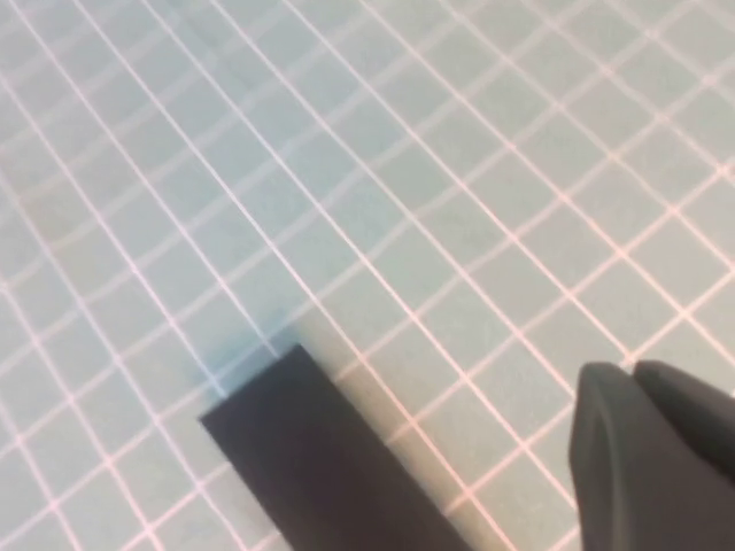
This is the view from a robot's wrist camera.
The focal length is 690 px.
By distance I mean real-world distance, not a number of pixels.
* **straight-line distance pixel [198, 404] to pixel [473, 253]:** 20.1cm
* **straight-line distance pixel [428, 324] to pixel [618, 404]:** 34.8cm
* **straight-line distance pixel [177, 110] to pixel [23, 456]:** 26.5cm
